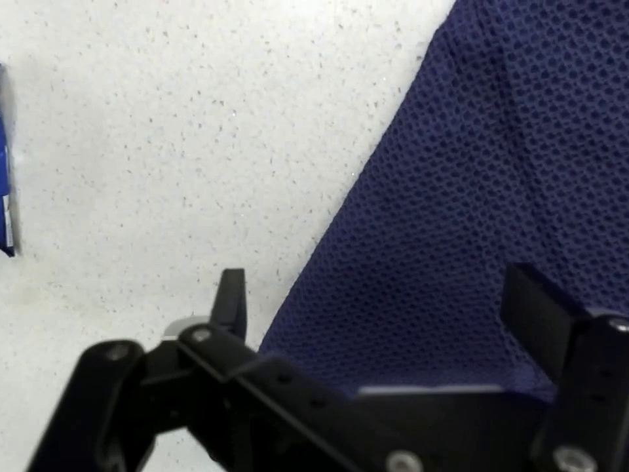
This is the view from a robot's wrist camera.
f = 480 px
From where the picture was taken, the surface at [69, 56] is about twelve inches away.
Along the camera's viewing axis, the surface at [75, 259] is thirteen inches out.
From the camera's viewpoint, the farther of the surface at [67, 208] and the surface at [588, 71] is the surface at [67, 208].
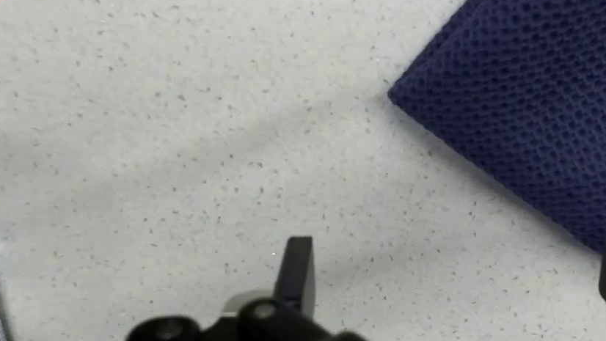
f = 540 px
From where the picture was taken, the surface at [194, 197] is about twelve inches away.
Along the camera's viewing axis, the surface at [86, 111] is twelve inches out.
From the camera's viewpoint, the farther of the surface at [9, 284] and the surface at [553, 152] is the surface at [9, 284].
